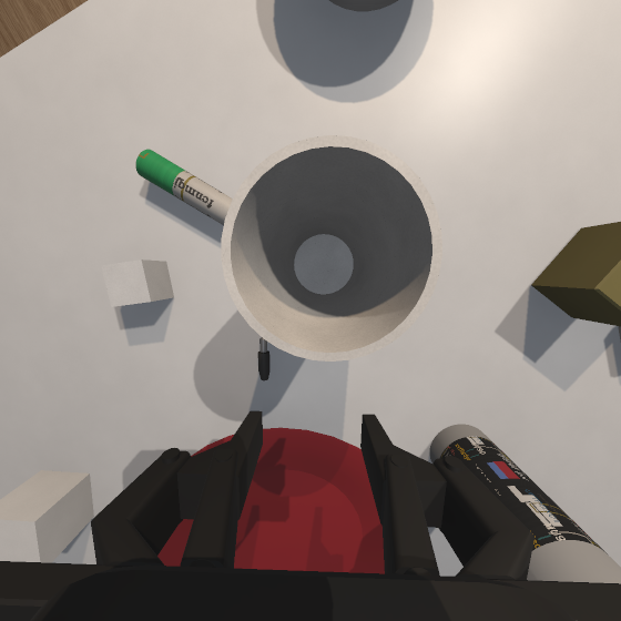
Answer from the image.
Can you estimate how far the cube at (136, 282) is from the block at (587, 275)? about 27.1 cm
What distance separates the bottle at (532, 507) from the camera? about 12.8 cm
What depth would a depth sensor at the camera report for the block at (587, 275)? about 14.7 cm
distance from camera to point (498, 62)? about 16.1 cm
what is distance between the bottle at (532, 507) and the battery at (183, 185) about 26.4 cm
